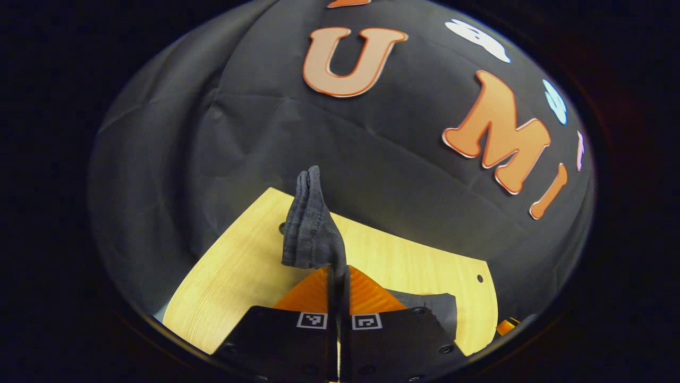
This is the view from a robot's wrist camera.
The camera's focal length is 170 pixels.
Would you say the table at column 239, row 266 or the spot at column 263, row 210 is farther from the camera? The spot at column 263, row 210.
Under 30 centimeters from the camera, the spot at column 227, row 183? No.
What depth does the camera see the spot at column 404, row 125 at? 45.3 centimeters.
the depth at the spot at column 376, row 222? 69.3 centimeters.
Could you work out the distance between the spot at column 376, row 222 and the table at column 239, row 266? 54.7 centimeters.
